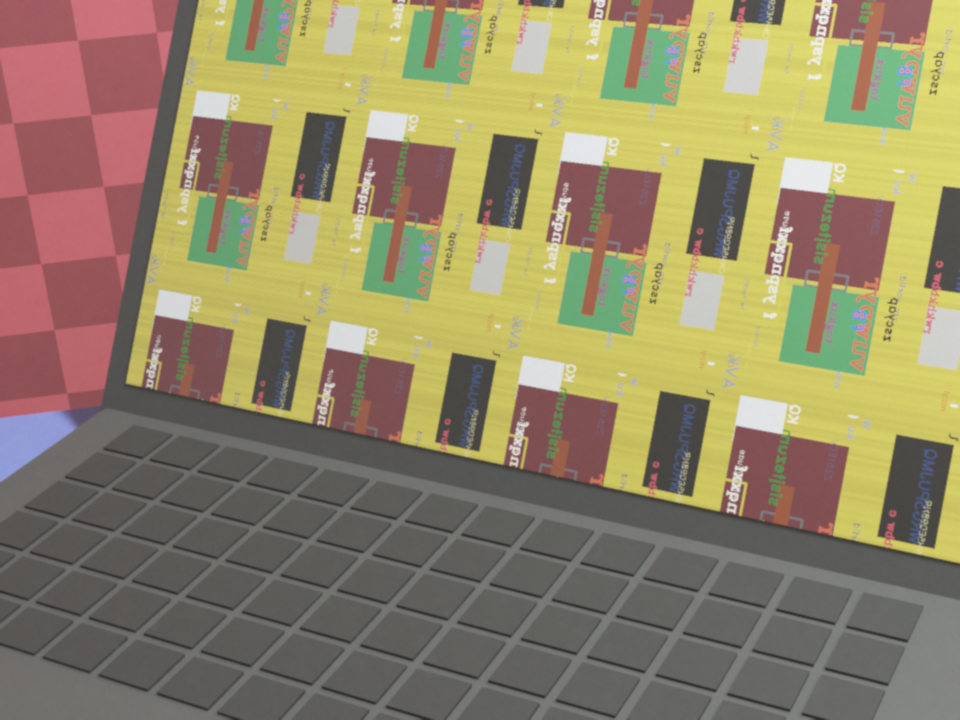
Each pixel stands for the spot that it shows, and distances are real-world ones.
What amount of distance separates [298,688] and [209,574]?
6.1cm

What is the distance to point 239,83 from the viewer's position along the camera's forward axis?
54.4cm

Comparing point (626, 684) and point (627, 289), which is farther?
point (627, 289)

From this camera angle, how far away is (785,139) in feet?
1.516

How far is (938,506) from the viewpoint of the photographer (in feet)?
1.428

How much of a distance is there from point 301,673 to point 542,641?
2.48 inches

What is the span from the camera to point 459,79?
50.9cm

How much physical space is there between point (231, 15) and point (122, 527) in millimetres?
179

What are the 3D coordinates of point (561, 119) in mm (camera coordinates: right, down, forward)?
(25, -73, 493)

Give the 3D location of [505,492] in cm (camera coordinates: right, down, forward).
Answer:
(0.8, 4.0, 49.0)

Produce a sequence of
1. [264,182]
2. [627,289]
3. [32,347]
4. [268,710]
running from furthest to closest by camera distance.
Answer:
[32,347]
[264,182]
[627,289]
[268,710]

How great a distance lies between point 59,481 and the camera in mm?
512

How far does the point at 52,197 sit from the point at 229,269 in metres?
0.267

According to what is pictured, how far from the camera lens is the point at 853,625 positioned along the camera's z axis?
42.3 cm

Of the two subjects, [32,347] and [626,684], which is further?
[32,347]

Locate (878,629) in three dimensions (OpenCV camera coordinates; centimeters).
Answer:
(10.3, 7.0, 42.1)

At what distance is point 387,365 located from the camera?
0.511 meters

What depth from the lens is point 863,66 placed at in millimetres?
454

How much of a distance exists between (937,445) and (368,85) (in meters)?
0.212

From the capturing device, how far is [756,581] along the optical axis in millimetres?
443

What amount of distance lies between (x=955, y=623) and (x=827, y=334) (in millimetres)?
86

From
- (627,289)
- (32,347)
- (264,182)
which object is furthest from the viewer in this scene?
(32,347)

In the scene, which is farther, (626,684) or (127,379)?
(127,379)
